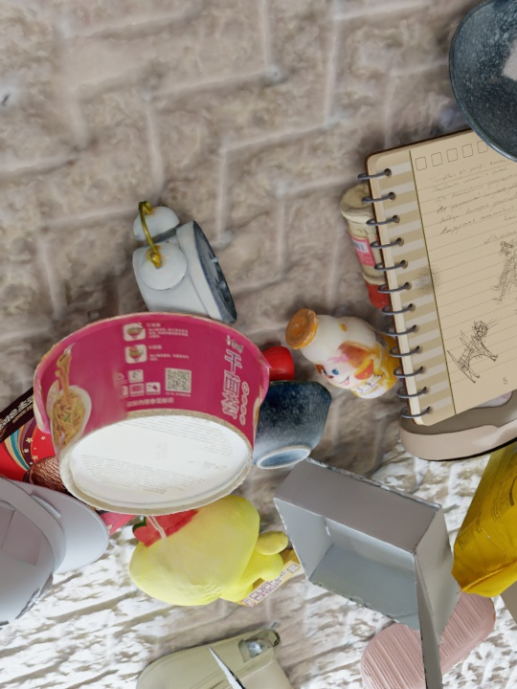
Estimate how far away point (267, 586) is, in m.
0.957
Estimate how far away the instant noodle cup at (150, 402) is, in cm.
65.7
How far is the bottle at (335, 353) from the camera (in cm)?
76.6
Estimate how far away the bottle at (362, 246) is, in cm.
72.3
